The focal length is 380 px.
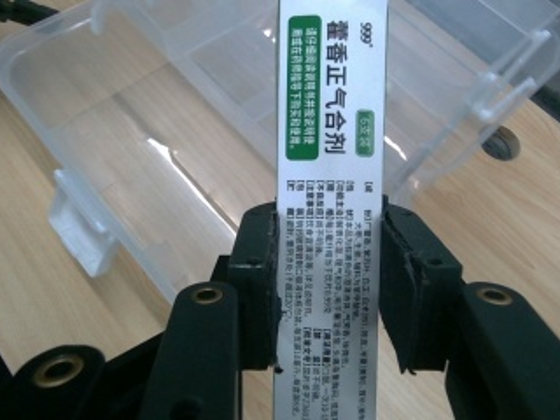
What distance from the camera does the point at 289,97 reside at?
9.6cm

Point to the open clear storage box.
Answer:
[28,97]

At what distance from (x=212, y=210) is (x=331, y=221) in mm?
295

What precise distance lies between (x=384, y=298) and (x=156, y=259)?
11.87 inches

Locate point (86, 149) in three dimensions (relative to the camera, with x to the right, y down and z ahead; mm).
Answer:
(-200, -63, 399)

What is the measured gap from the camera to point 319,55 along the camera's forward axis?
95 millimetres

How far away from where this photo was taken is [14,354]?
1.035 ft

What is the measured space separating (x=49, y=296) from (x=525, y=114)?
550 mm

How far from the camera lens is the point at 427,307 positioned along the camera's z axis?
74 millimetres

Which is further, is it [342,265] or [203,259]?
[203,259]

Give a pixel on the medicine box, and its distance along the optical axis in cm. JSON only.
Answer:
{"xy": [329, 165], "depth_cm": 9.6}

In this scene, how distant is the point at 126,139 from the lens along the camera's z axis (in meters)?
0.41

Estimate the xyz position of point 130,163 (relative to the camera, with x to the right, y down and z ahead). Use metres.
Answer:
(-0.153, -0.048, 0.396)

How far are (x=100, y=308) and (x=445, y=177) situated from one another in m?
0.37

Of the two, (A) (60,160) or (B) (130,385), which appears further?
(A) (60,160)

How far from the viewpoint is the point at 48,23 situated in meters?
0.33

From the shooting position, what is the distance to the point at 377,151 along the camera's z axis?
0.310 feet

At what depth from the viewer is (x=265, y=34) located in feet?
1.56
